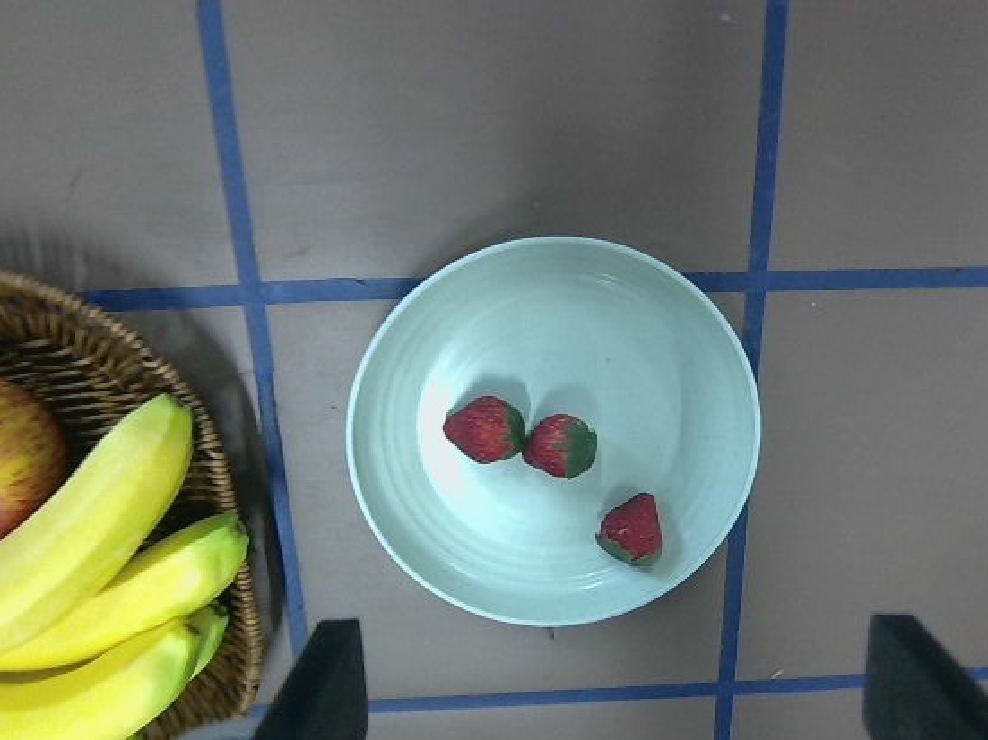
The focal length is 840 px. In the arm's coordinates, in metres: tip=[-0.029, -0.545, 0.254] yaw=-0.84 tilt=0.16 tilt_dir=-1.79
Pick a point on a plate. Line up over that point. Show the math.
Plate: pixel (589, 330)
Spot straight below the gripper: (540, 335)
Error right in the picture: about 0.023 m
Error up in the picture: about 0.002 m
Picture right, in the arm's axes = (cos(yaw), sin(yaw)) = (cos(-0.84), sin(-0.84)) = (0.667, -0.745)
Picture up, in the arm's axes = (-sin(yaw), cos(yaw)) = (0.745, 0.667)
Move = error right * picture right + error up * picture up = 0.023 * (0.667, -0.745) + 0.002 * (0.745, 0.667) = (0.017, -0.016) m
New position = tip + move = (-0.029, -0.545) + (0.017, -0.016) = (-0.012, -0.561) m
Length of the move = sqrt(0.017^2 + (-0.016)^2) = 0.023 m
Lined up before the move (within 0.02 m)? 0.023 >= 0.02, so no
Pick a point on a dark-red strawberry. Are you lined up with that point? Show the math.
Dark-red strawberry: pixel (486, 429)
Spot straight below the gripper: (540, 335)
Error right in the picture: about -0.027 m
Error up in the picture: about -0.036 m
Picture right, in the arm's axes = (cos(yaw), sin(yaw)) = (cos(-0.84), sin(-0.84)) = (0.667, -0.745)
Picture up, in the arm's axes = (-sin(yaw), cos(yaw)) = (0.745, 0.667)
Move = error right * picture right + error up * picture up = -0.027 * (0.667, -0.745) + (-0.036) * (0.745, 0.667) = (-0.045, -0.004) m
New position = tip + move = (-0.029, -0.545) + (-0.045, -0.004) = (-0.074, -0.549) m
Length of the move = sqrt((-0.045)^2 + (-0.004)^2) = 0.045 m
Lined up (within 0.02 m)? 0.045 >= 0.02, so no
